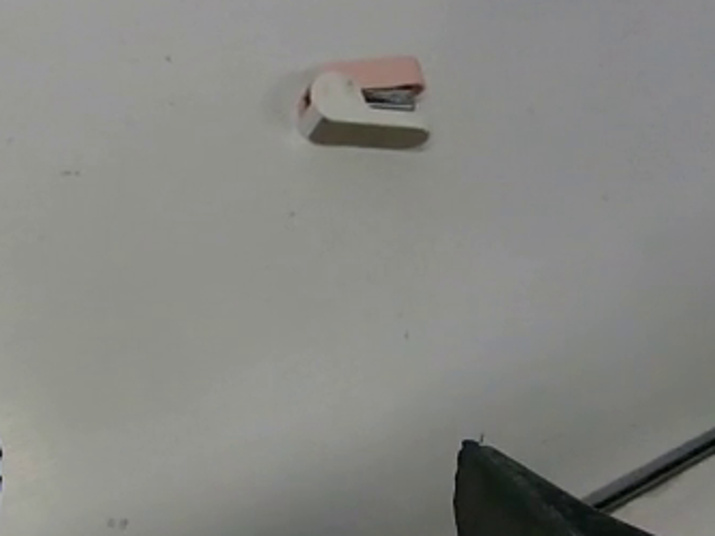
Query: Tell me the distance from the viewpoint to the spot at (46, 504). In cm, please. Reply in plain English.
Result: In this image, the depth of the spot at (46, 504) is roughly 33.5 centimeters.
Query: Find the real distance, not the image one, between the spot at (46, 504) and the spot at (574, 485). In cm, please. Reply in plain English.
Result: Measured point to point, the spot at (46, 504) and the spot at (574, 485) are 25.6 centimeters apart.
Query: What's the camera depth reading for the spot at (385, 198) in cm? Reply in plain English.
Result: Seen from the camera, the spot at (385, 198) lies at a depth of 43.5 centimeters.
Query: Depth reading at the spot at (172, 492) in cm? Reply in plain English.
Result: Along the camera's viewing axis, the spot at (172, 492) is 35.6 centimeters out.
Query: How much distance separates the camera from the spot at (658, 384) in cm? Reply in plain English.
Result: The distance between the camera and the spot at (658, 384) comes out to 46.2 centimeters.
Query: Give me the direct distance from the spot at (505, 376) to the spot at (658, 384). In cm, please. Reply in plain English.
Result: In the real scene, the spot at (505, 376) and the spot at (658, 384) are separated by 9.0 centimeters, point to point.
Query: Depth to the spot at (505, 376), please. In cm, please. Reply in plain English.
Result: In this image, the depth of the spot at (505, 376) is roughly 43.0 centimeters.
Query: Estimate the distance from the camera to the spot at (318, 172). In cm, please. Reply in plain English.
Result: In camera coordinates, the spot at (318, 172) has a depth of 42.6 centimeters.
